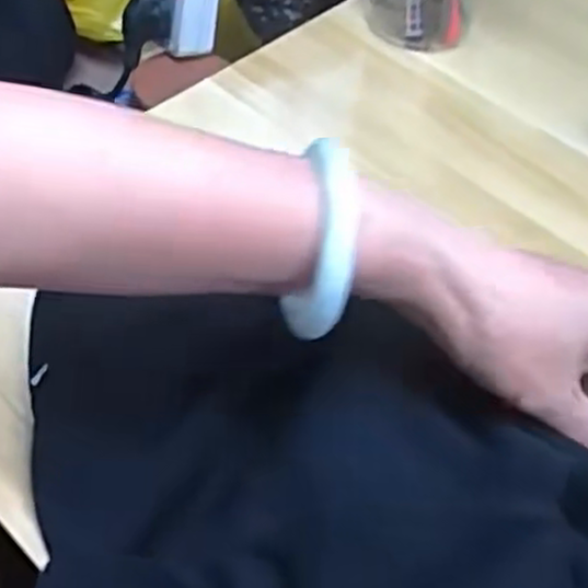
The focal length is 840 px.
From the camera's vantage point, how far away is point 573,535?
29.2cm

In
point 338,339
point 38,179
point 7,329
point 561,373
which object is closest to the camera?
point 38,179

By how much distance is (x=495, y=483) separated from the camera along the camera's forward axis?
293 mm

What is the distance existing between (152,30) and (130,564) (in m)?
0.463

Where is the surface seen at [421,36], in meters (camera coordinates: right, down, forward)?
(0.096, -0.196, 0.654)

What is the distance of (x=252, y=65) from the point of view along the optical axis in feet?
2.054

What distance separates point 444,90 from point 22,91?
0.417 metres

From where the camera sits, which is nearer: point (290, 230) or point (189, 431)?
point (290, 230)

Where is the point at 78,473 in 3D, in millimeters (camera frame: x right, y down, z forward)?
(-100, 83, 381)

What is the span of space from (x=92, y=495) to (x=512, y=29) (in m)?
0.496

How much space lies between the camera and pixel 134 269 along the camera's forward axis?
28.8 cm

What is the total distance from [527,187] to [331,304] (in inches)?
13.24

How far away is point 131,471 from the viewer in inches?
14.68

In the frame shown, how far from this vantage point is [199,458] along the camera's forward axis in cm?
36.1

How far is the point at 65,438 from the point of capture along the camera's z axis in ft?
1.296

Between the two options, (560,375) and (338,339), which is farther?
(338,339)

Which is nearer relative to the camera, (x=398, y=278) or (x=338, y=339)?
(x=398, y=278)

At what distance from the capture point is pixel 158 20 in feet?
2.172

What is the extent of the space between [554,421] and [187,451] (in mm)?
153

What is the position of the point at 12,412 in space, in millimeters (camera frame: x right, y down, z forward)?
(-148, 62, 430)

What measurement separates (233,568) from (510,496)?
0.337 ft

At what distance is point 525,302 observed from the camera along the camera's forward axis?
285mm

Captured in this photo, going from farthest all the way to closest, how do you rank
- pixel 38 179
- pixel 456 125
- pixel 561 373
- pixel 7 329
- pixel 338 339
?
pixel 456 125, pixel 7 329, pixel 338 339, pixel 561 373, pixel 38 179
